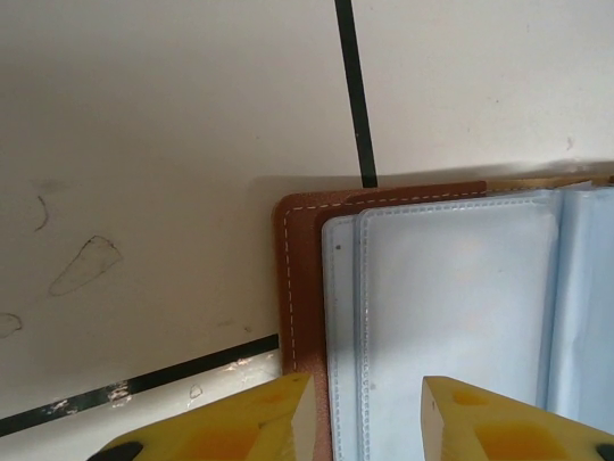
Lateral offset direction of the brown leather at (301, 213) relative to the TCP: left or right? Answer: left
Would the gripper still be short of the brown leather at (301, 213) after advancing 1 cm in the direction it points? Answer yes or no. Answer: yes
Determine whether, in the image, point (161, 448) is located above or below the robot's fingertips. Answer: below
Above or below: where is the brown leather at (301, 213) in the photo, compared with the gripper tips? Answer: above
